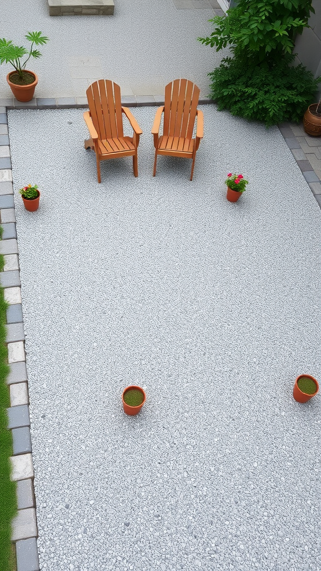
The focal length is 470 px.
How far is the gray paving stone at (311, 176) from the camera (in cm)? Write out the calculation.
Endpoints: (303, 172), (319, 181)
True span ≈ 22.6 cm
Span in pixels = √((319 − 303)² + (181 − 172)²) = 18 px
Depth = focal length × true span ÷ span in pixels = 470 × 22.6 ÷ 18 = 590.1 cm
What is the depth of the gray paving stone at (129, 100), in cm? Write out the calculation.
Endpoints: (121, 101), (136, 101)
True span ≈ 20.4 cm
Span in pixels = 136 − 121 = 15 px
Depth = focal length × true span ÷ span in pixels = 470 × 20.4 ÷ 15 = 639.2 cm
